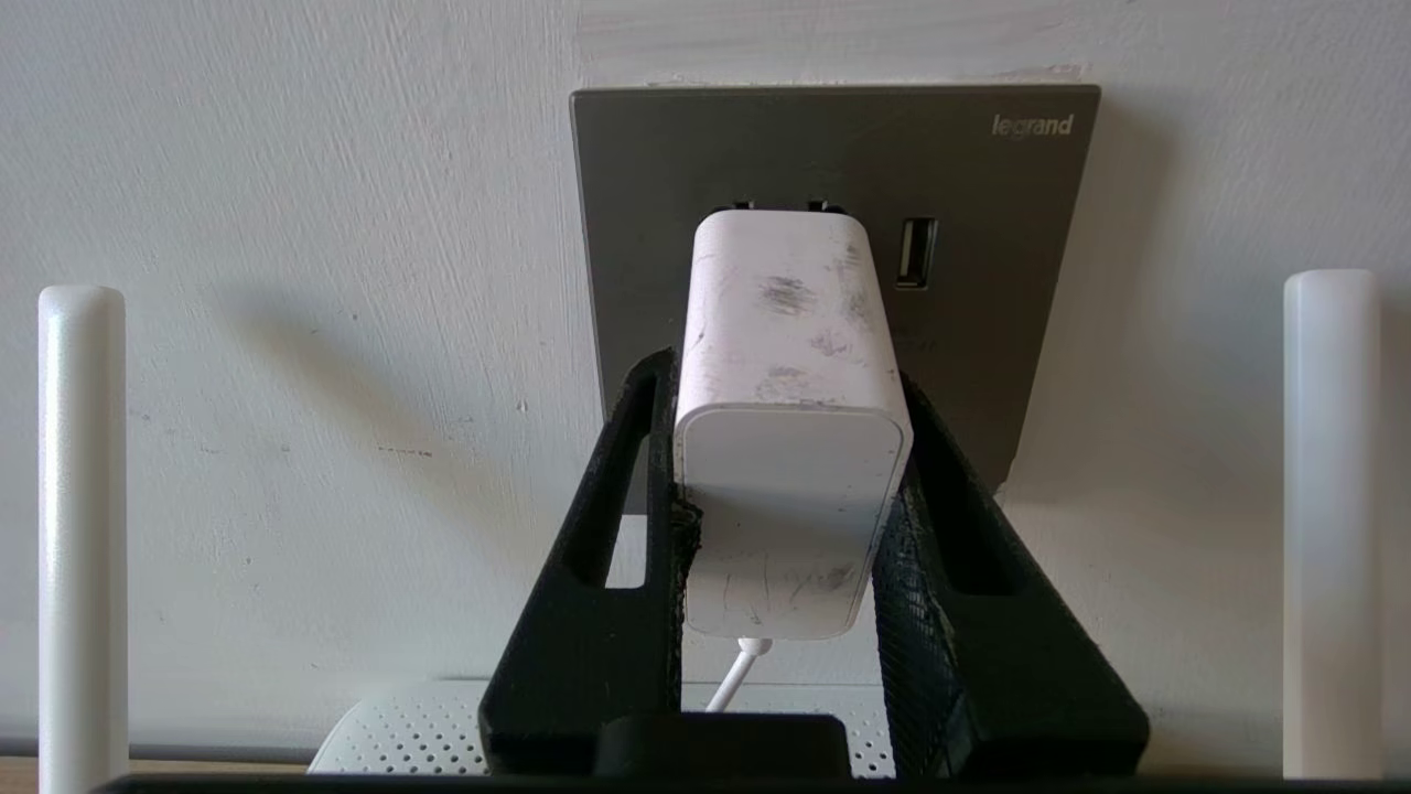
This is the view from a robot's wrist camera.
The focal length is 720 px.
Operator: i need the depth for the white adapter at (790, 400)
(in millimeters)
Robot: Somewhere near 86 mm.
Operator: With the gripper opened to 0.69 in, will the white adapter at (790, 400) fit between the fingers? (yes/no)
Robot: No.
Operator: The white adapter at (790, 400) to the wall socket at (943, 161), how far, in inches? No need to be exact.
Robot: About 2 in, straight-line.
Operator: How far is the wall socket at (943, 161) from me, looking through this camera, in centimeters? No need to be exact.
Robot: Somewhere near 12 cm.
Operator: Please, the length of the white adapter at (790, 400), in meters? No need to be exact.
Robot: 0.07 m, roughly.
